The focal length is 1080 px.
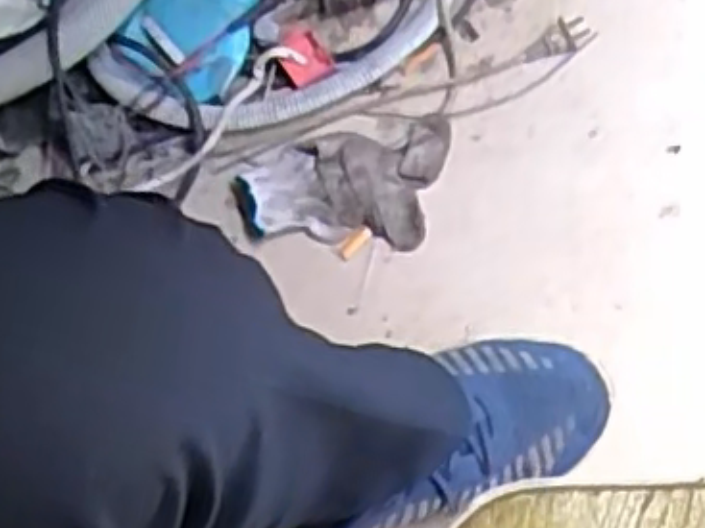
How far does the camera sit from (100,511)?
28.8 cm

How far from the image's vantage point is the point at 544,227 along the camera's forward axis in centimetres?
81.3

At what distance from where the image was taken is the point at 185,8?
96.7cm

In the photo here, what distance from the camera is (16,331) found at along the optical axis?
30.7cm

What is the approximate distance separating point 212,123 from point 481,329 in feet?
0.91

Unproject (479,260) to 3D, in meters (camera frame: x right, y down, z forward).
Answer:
(0.096, -0.003, 0.817)

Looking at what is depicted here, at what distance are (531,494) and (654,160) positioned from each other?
556 mm

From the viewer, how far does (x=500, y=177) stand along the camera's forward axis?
2.737 feet

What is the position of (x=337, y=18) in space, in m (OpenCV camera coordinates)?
(-0.011, -0.206, 0.913)

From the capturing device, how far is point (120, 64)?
92.2 cm

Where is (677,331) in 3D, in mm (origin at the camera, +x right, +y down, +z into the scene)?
(234, 50, 763)

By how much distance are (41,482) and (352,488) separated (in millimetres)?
298

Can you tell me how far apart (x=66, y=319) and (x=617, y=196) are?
0.57 meters

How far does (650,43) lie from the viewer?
0.83 m

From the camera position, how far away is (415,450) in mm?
560

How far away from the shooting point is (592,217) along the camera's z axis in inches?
31.62
